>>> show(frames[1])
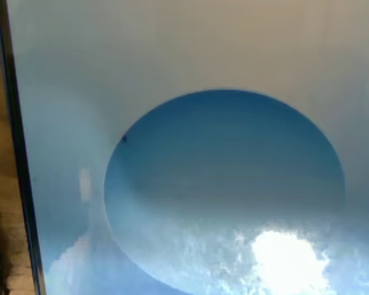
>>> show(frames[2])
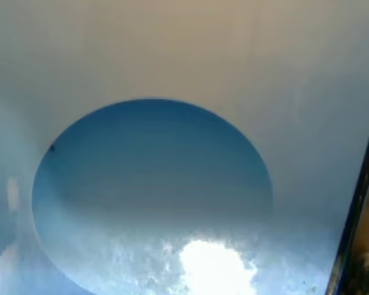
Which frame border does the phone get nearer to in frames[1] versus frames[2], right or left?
right
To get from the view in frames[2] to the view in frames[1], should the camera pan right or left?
left
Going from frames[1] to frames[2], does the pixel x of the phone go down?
yes
